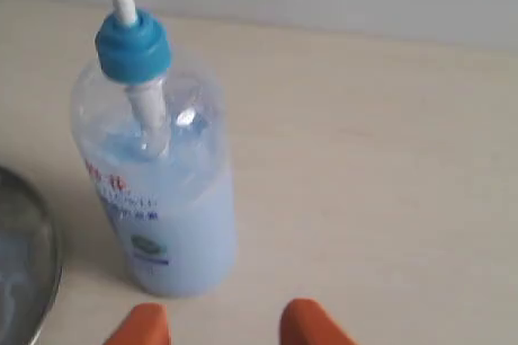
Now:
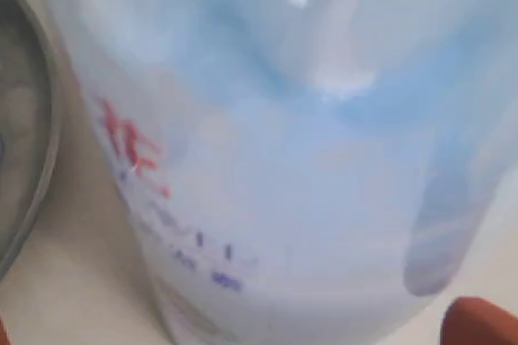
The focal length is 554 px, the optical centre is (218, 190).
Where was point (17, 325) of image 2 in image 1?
[69, 314]
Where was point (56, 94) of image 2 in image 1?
[47, 205]
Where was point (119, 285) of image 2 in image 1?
[112, 280]
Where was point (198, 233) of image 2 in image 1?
[141, 200]
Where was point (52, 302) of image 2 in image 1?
[82, 299]
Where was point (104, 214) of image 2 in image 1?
[92, 253]
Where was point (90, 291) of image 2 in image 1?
[99, 287]
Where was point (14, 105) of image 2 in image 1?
[25, 219]
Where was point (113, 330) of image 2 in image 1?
[116, 299]
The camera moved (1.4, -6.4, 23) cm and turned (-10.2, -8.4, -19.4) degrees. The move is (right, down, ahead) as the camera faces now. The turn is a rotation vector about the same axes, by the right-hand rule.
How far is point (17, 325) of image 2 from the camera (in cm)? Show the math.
In image 1: (69, 314)
Lens distortion: small
Without the rotation = (69, 314) rotated by (10.2, 8.4, 19.4) degrees = (139, 173)
Shift in y = 173 − 325 = -152 px
Pixels from centre = 173 − 190 = -17 px
Depth = (focal length × move down − pixels from centre × move ahead) ÷ shift = (554 × (-6.4) − (-17) × 23) ÷ (-152) = (-3545.6 − (-391)) ÷ (-152) = -3154.6 ÷ (-152) = 20.8 cm
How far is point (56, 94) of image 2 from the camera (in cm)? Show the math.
In image 1: (47, 205)
Lens distortion: small
Without the rotation = (47, 205) rotated by (10.2, 8.4, 19.4) degrees = (150, 65)
Shift in x = 150 − 56 = 94 px
Pixels from centre = 150 − 218 = -68 px
Depth = (focal length × move right − pixels from centre × move ahead) ÷ shift = (554 × 1.4 − (-68) × 23) ÷ 94 = (775.6 − (-1564)) ÷ 94 = 2339.6 ÷ 94 = 24.9 cm
